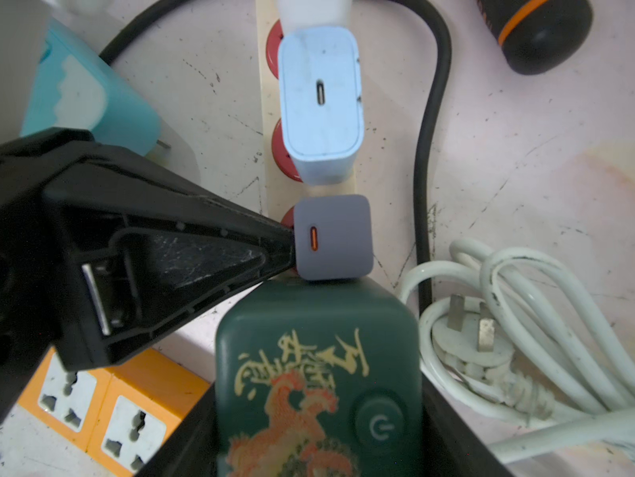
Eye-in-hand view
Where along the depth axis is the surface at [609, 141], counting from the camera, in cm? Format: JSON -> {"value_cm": 13.8}
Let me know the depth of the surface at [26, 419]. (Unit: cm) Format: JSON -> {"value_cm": 20.3}
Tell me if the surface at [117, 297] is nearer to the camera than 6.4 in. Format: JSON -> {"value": true}
